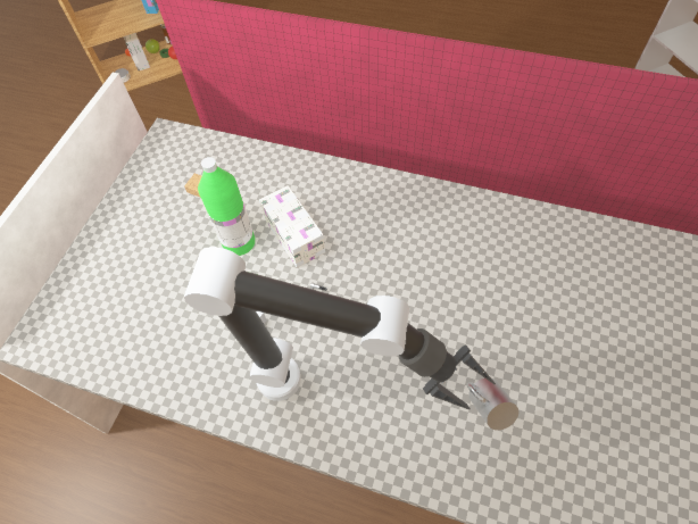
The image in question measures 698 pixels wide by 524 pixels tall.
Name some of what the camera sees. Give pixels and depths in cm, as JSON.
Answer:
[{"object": "bottle", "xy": [225, 208], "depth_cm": 122.4}, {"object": "box", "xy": [292, 226], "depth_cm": 133.2}, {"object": "mug", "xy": [492, 404], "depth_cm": 103.9}]

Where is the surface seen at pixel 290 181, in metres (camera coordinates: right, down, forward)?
(-0.164, -0.226, 1.516)

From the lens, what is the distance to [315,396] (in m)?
1.200

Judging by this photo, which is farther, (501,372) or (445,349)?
(501,372)

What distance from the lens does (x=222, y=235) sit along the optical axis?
4.331ft

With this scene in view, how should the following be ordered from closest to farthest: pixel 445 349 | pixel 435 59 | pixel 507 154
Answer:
pixel 445 349
pixel 435 59
pixel 507 154

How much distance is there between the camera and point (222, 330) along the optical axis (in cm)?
128.9

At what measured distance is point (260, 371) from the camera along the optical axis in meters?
1.079

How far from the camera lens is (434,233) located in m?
1.409

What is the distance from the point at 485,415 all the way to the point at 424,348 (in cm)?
21.5

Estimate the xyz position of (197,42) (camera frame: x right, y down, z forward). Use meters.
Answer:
(-0.458, -0.662, 1.626)

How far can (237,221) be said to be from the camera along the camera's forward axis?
1.279 meters

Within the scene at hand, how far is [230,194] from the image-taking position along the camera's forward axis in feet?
3.942

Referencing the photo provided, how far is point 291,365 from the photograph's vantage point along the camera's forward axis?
3.942 ft

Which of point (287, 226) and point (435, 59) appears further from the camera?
point (435, 59)

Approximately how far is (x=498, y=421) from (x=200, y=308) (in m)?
0.606

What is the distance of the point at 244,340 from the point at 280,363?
0.517ft

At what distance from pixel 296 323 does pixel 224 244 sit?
275 millimetres
